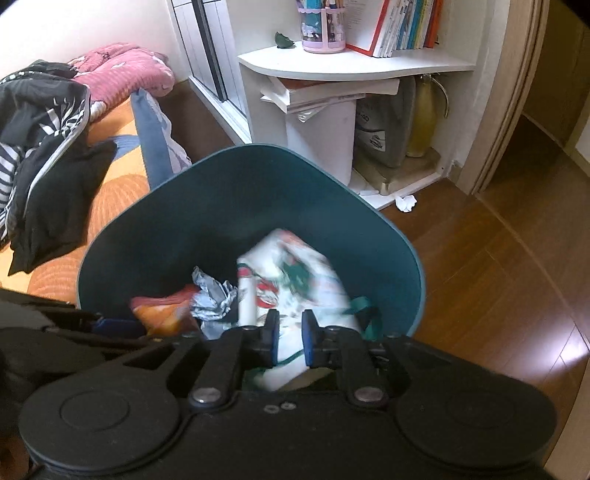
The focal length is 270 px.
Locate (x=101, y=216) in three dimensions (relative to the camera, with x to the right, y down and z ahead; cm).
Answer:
(-24.3, -4.5, 29.6)

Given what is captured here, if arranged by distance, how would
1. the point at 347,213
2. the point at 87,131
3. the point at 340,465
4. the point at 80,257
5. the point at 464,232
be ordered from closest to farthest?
the point at 340,465, the point at 347,213, the point at 80,257, the point at 87,131, the point at 464,232

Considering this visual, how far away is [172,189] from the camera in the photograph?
234 millimetres

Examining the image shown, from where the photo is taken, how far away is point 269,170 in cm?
26.1

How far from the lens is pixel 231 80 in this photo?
2.821 ft

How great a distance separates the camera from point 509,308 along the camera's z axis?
0.557 m

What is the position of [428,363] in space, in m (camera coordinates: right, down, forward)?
(0.043, 0.035, 0.072)

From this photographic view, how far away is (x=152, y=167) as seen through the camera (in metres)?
0.345

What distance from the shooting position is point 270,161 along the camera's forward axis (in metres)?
0.253

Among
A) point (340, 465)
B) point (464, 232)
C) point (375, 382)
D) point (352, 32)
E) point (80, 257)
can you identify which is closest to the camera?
point (340, 465)

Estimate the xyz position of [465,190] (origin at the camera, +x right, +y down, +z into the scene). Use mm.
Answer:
(594, -203, 770)

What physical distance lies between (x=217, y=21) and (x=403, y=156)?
737mm

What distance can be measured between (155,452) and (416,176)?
2.964 ft

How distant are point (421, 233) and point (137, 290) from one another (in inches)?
27.84

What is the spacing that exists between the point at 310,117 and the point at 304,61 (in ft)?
0.447

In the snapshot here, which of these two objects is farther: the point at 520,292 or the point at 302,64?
the point at 520,292

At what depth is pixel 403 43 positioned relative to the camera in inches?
17.97

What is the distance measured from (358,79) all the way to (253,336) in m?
0.470

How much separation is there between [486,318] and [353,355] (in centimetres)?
70.0

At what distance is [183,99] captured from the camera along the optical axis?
129.3 centimetres

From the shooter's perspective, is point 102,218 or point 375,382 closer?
point 375,382

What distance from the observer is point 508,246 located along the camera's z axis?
648 millimetres

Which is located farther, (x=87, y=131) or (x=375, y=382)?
(x=87, y=131)
